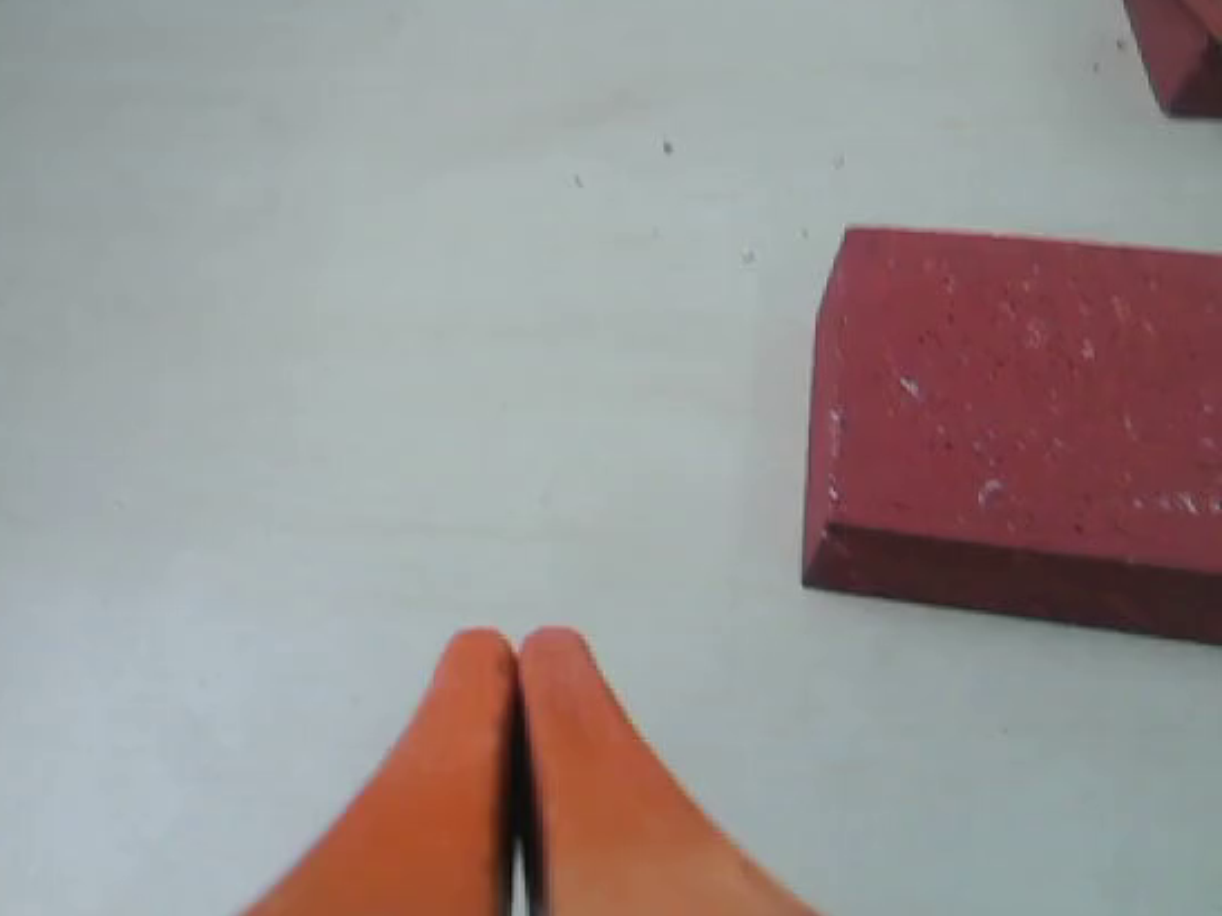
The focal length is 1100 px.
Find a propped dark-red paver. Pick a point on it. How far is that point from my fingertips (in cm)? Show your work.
Where the fingertips would meet: at (520, 716), depth ≈ 12.0 cm
Propped dark-red paver: at (1015, 407), depth ≈ 33.3 cm
Forward = object depth - fingertip depth = 33.3 - 12.0 = 21.3 cm
Right of the fingertips ≈ 15.2 cm
Down from the fingertips ≈ -3.7 cm
Straight-line distance = sqrt(forward^2 + right^2 + down^2) = sqrt(21.3^2 + 15.2^2 + (-3.7)^2) = 26.4 cm
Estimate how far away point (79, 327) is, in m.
0.43
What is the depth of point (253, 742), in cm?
34.0
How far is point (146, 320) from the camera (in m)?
0.43
